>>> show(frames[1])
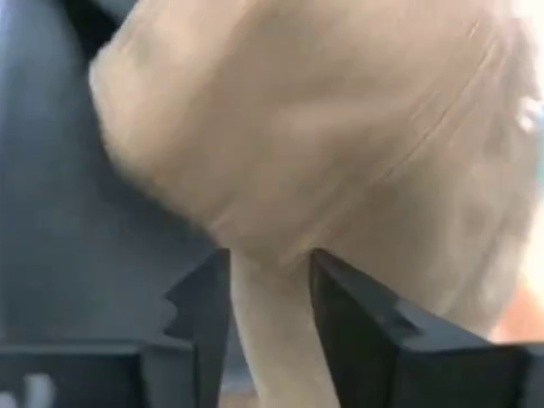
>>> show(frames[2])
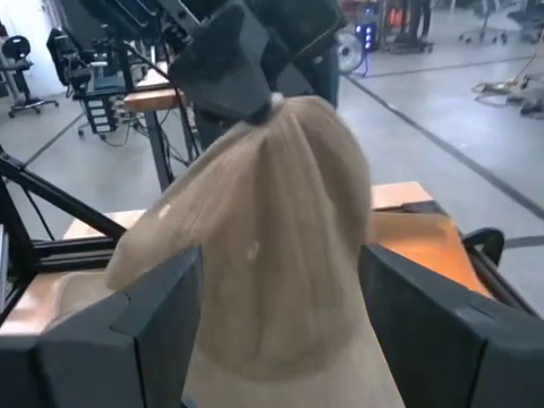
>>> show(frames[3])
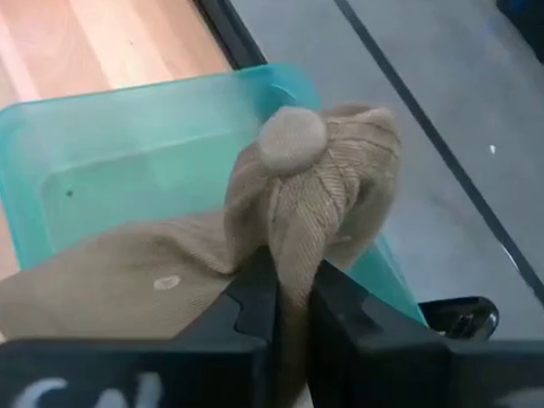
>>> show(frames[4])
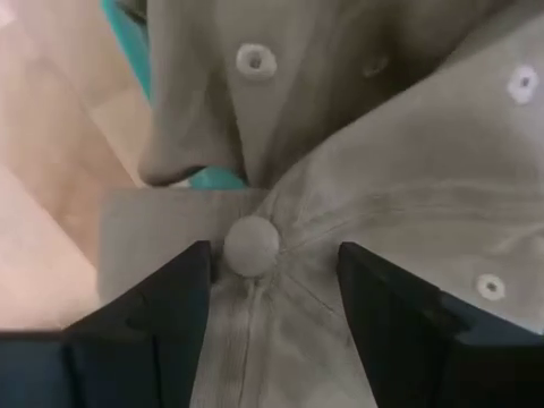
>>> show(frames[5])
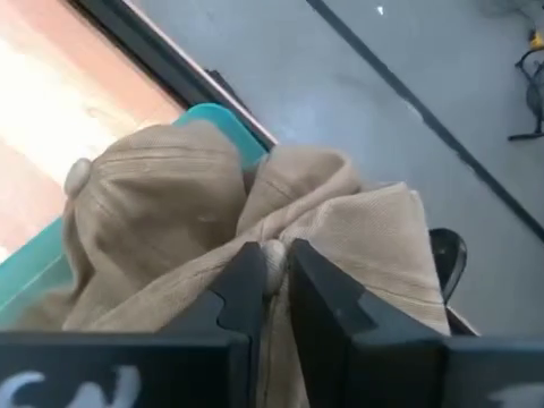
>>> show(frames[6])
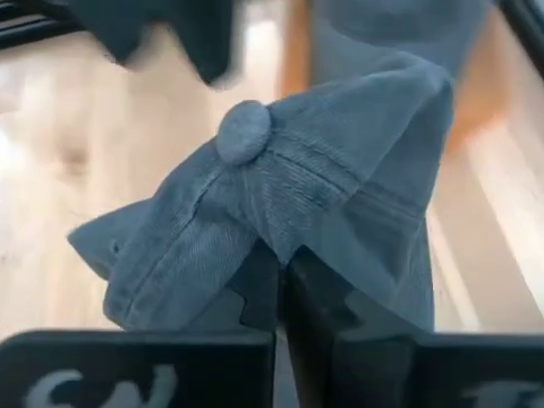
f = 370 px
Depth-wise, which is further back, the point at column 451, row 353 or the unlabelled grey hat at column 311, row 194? the unlabelled grey hat at column 311, row 194
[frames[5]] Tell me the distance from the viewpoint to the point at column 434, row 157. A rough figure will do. 1.74 metres
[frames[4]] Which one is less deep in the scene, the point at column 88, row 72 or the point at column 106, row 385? the point at column 106, row 385
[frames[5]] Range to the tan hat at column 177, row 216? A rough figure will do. 0.15 metres
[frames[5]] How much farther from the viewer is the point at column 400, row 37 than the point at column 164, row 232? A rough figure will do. 1.67 metres
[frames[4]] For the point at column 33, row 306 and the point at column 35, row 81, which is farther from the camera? the point at column 33, row 306
